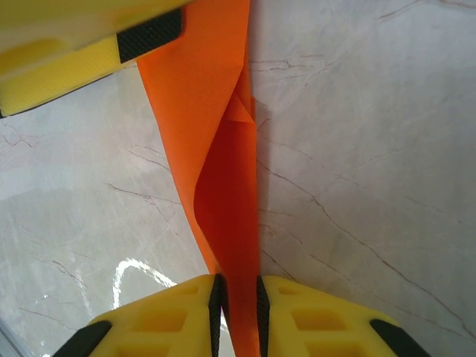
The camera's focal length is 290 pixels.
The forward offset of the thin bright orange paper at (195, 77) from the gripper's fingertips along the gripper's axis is 27 millimetres.
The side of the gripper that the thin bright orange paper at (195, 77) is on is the left.
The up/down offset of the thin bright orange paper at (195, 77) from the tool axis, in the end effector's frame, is 61 millimetres up.
